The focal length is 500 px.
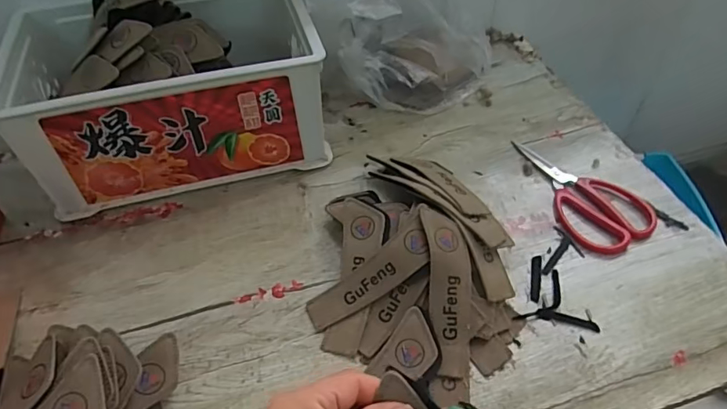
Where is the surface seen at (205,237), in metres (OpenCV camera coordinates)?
(-0.179, 0.037, 0.563)

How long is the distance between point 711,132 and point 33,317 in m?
1.62

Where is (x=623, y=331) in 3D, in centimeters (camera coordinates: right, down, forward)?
(24.6, 12.0, 47.0)

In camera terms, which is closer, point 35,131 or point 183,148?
point 35,131

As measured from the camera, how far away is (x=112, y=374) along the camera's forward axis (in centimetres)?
39.3

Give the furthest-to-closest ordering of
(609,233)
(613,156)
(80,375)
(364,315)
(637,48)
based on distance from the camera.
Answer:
(637,48)
(613,156)
(609,233)
(364,315)
(80,375)

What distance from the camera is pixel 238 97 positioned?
54.0cm

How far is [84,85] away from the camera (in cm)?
51.4

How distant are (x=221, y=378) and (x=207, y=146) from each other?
26.4 centimetres

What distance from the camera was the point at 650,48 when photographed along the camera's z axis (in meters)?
1.12

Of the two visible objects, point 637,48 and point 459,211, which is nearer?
point 459,211

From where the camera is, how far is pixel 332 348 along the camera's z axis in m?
0.47

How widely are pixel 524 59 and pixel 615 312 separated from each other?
46.3 cm

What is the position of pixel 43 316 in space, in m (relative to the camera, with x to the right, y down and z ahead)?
(-0.322, 0.113, 0.500)

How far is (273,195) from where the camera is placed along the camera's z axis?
607mm

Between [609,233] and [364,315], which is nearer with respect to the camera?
[364,315]

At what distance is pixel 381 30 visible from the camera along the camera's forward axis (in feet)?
2.38

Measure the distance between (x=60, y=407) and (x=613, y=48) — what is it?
4.067 ft

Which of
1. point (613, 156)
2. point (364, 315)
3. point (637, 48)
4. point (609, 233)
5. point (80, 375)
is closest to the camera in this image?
point (80, 375)

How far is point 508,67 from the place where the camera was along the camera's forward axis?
2.563 feet

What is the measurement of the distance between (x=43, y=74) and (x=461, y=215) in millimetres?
542

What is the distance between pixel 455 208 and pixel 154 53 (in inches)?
14.08

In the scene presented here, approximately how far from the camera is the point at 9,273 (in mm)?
541
